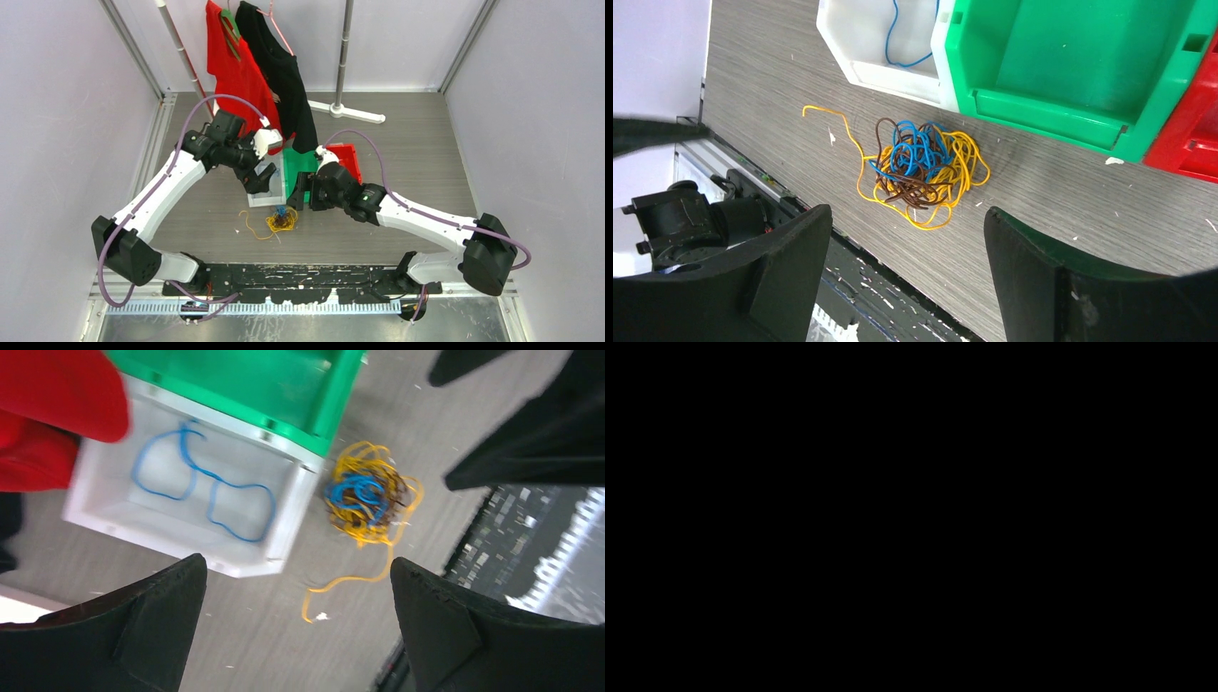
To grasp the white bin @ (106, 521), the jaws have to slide left.
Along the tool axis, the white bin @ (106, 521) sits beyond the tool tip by 7.4 centimeters.
